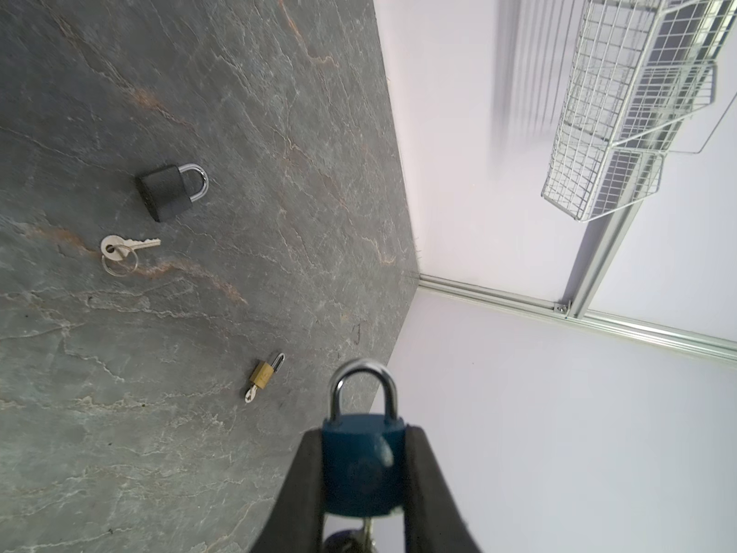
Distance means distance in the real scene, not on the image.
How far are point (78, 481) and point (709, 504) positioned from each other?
92.4 cm

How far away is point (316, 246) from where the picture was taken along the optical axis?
16.50 inches

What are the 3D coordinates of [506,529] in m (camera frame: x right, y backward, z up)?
(0.263, -0.610, -0.452)

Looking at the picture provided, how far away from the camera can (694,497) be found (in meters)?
0.591

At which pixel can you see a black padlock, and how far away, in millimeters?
[169,191], 223 millimeters

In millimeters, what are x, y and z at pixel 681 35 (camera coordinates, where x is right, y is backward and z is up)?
(349, -356, 251)

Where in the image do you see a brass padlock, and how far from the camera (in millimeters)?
(265,372), 359 millimeters

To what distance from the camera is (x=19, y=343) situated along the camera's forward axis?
6.88 inches

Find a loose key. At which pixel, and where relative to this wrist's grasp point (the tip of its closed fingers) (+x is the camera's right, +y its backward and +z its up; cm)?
(119, 249), offset (-16.9, -11.5, 6.7)

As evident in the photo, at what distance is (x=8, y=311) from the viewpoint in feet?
0.552

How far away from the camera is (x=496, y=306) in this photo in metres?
0.867

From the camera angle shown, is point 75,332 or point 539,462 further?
point 539,462

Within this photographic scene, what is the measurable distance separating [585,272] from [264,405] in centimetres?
66.9

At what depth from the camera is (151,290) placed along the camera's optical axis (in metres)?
0.236

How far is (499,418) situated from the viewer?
714 millimetres

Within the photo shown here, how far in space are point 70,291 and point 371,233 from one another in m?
0.430

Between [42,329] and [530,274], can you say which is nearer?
[42,329]

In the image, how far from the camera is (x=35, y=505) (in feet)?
0.644

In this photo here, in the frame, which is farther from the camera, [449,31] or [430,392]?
[430,392]

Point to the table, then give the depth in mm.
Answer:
[52, 383], 192 mm

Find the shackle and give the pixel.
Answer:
[363,383]

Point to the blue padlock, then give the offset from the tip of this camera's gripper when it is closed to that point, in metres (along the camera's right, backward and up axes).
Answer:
(363, 469), offset (0.003, 0.013, 0.002)
